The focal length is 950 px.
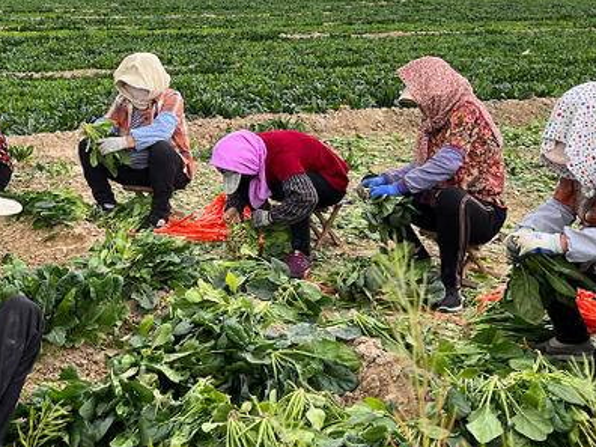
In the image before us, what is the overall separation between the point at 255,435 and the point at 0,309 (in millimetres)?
1241

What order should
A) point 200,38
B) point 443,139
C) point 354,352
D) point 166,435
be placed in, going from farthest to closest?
point 200,38, point 443,139, point 354,352, point 166,435

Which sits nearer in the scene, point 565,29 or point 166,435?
point 166,435

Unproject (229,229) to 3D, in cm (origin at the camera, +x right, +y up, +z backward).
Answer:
(-54, -5, -755)

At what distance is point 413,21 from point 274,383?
29.1m

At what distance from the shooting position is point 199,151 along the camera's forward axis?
12.1 meters

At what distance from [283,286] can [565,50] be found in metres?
18.1

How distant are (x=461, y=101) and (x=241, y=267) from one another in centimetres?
188

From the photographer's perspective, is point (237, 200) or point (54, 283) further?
point (237, 200)

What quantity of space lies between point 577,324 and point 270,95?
948 centimetres

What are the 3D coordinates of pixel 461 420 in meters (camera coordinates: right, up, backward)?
(0.69, -0.85, -4.43)

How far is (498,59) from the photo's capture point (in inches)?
801

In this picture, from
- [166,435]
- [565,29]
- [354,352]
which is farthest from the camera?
[565,29]

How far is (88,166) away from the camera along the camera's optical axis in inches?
319

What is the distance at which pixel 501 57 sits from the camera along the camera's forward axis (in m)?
20.7

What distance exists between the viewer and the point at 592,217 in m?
5.46

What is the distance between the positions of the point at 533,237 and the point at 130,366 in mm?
2261

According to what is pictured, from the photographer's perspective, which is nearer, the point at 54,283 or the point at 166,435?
the point at 166,435

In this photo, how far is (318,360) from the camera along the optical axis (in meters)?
5.04

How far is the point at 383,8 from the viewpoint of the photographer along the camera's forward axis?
134 feet

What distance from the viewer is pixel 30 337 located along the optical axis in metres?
4.21

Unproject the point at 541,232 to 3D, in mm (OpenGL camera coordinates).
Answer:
(1353, -35, -5676)

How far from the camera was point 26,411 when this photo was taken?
4.63 meters
